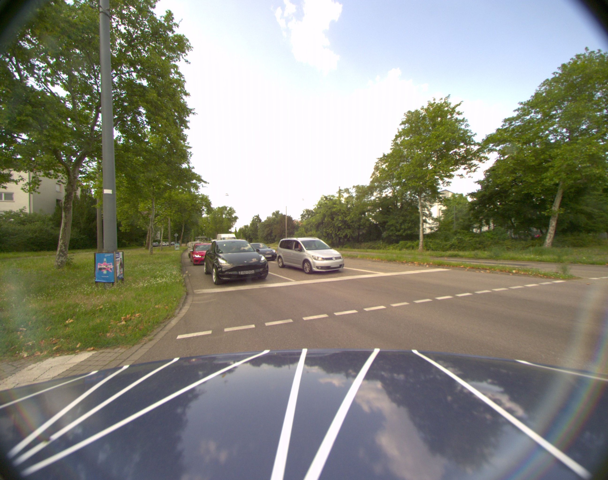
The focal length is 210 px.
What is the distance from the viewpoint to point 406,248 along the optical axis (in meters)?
25.3

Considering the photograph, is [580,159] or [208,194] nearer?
[580,159]

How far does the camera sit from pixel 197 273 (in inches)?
448

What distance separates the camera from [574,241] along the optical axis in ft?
67.5

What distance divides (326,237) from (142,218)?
2719cm

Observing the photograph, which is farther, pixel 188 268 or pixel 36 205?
pixel 36 205

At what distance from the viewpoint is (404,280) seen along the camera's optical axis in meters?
8.02

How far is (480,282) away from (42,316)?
39.8ft

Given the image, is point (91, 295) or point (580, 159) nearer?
point (91, 295)

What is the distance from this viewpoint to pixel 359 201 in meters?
28.1

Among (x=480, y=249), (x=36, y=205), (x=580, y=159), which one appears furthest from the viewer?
(x=36, y=205)

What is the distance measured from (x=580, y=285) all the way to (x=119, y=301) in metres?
13.7

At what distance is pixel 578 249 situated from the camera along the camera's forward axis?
19.1 meters

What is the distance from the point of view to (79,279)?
8746mm

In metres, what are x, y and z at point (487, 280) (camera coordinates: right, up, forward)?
(6.64, -1.40, 7.76)

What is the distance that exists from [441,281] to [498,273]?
276cm

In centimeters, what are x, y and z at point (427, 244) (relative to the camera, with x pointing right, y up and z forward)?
(1369, -25, 2398)

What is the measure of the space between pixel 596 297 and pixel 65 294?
1463 centimetres

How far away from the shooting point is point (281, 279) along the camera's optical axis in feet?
29.3

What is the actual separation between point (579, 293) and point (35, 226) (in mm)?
46953

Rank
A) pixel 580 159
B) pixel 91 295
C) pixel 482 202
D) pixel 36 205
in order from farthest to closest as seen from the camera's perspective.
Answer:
pixel 36 205 → pixel 482 202 → pixel 580 159 → pixel 91 295

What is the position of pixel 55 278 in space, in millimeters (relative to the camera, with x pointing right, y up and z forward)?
(-10744, -1537, 9205)

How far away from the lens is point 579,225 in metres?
22.7
